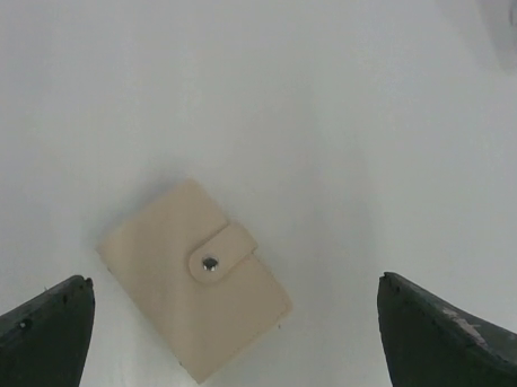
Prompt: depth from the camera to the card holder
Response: Approximately 28.7 cm

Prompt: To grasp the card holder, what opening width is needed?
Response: Approximately 7.8 cm

